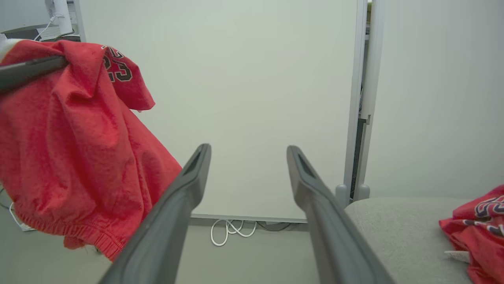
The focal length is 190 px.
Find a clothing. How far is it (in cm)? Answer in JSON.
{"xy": [89, 170], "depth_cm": 16.4}
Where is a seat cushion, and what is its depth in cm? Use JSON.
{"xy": [396, 221], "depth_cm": 36.7}
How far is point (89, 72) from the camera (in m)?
0.16
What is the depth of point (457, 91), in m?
0.58
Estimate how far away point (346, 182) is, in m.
0.73
